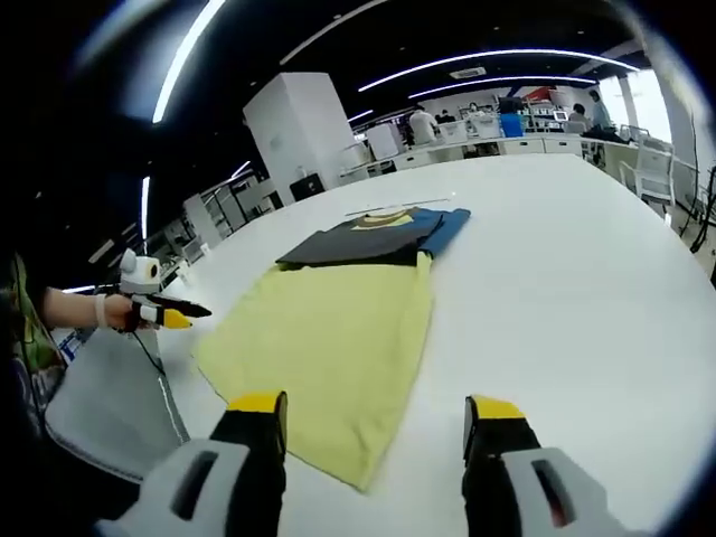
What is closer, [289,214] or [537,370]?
[537,370]

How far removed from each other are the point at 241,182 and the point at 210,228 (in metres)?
1.396

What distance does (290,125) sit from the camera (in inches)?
93.94

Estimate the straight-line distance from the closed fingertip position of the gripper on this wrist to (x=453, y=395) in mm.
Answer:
42

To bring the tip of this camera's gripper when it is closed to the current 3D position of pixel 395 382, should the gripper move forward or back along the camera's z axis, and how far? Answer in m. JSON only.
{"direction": "forward", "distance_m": 0.024}

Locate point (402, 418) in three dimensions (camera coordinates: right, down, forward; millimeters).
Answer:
(19, 83, 129)

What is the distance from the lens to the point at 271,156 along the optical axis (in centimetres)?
279.7

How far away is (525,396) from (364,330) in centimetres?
14.4

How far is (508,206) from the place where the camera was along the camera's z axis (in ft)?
1.084

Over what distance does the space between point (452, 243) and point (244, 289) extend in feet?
1.296

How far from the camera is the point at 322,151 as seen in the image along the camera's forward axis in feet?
8.585

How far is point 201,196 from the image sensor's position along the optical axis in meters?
4.537

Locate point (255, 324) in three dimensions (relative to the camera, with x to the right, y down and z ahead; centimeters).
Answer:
(-15.6, 5.4, 28.6)

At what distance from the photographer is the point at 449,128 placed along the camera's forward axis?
1.807 meters

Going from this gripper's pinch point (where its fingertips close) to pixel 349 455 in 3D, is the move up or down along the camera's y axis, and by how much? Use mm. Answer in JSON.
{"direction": "down", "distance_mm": 48}

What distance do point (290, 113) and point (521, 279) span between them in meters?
3.218

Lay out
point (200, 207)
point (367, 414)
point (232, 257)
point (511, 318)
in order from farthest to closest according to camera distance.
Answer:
point (200, 207) > point (232, 257) > point (511, 318) > point (367, 414)

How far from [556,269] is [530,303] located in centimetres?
6.1

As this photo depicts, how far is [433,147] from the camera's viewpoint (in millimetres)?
2048

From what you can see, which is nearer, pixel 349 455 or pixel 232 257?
pixel 349 455

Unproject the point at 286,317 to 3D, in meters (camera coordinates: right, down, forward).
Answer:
(-0.105, 0.040, 0.276)

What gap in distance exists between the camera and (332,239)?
438mm

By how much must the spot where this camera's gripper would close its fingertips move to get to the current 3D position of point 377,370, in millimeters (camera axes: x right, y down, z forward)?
(-7, 8, 39)

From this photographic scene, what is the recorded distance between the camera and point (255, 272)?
0.492 metres

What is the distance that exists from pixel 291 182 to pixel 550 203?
3.263 m

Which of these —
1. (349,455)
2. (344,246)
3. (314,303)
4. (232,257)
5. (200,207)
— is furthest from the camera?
(200,207)

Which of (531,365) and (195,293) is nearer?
(531,365)
